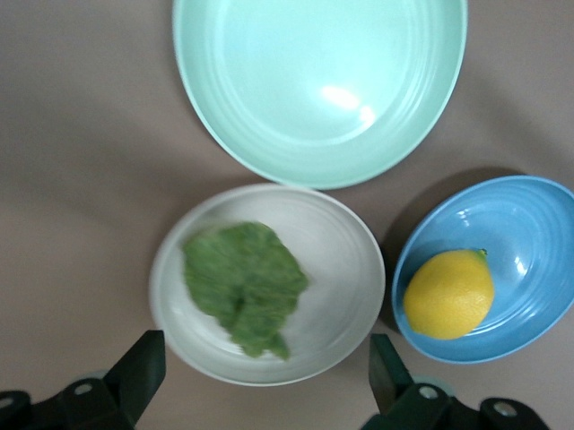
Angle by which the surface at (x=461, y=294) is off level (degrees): 26
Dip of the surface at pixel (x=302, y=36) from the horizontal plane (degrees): 2
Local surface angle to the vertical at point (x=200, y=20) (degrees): 59
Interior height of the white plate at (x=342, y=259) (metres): 0.03
